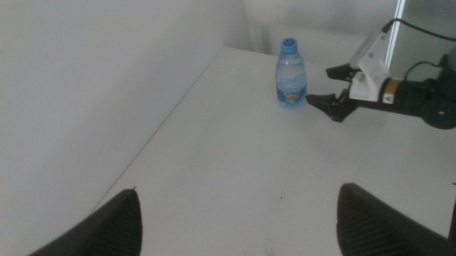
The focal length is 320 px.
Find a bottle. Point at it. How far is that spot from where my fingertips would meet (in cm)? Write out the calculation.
Where the fingertips would meet: at (241, 207), depth ≈ 11.9 cm
Bottle: at (290, 67), depth ≈ 62.3 cm
Ahead = object depth − fingertip depth = 62.3 − 11.9 = 50.4 cm
Right of the fingertips ≈ 11.0 cm
Down from the fingertips ≈ -14.8 cm
Total distance = √(ahead² + right² + down²) = √(50.4² + 11.0² + (-14.8)²) = 53.7 cm
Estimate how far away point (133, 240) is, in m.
0.109
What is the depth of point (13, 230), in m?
0.530
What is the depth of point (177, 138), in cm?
75.1
